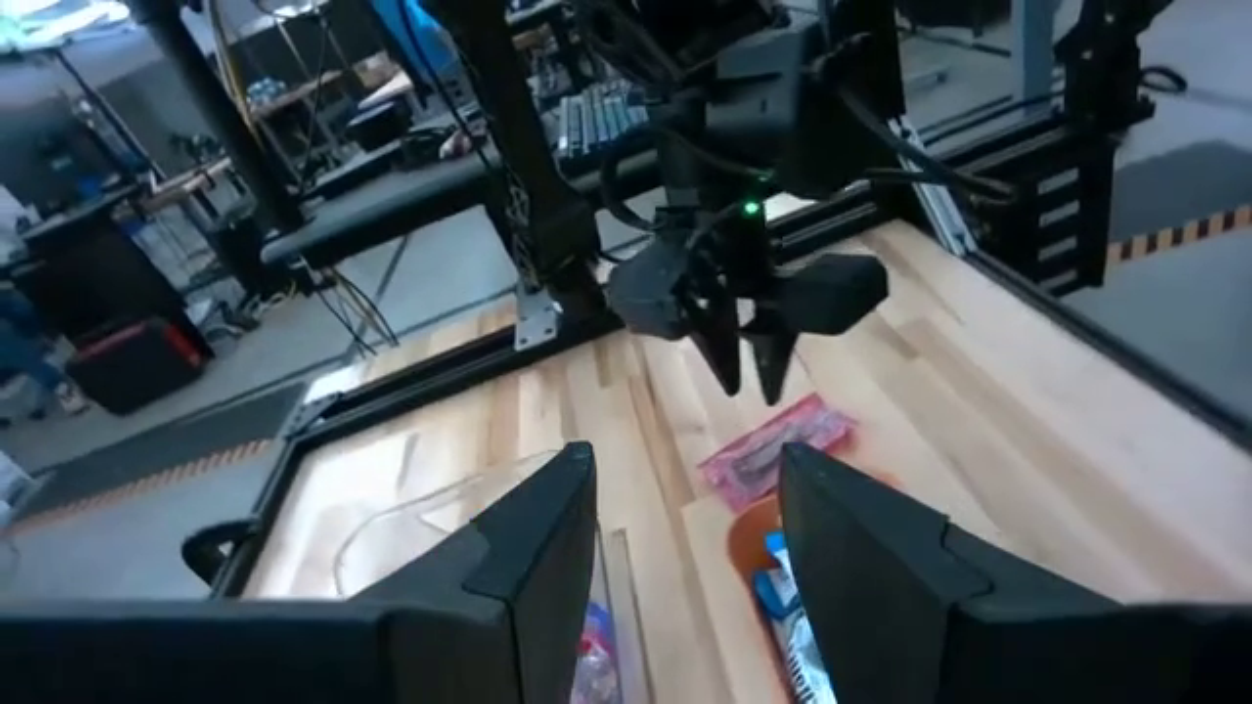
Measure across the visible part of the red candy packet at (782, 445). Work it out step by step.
Real size ≈ 10.9 cm
Endpoints: (716, 490), (835, 411)
Apparent size = √((835 - 716)² + (490 - 411)²) = 143 px
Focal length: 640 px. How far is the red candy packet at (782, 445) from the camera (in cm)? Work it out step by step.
Distance = focal length × real size / apparent size = 640 × 10.9 / 143 = 48.8 cm
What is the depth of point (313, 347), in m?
3.417
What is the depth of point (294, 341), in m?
3.596
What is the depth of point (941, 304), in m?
0.546
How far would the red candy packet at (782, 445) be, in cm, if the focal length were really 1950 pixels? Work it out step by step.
Distance = focal length × real size / apparent size = 1950 × 10.9 / 143 = 148.6 cm
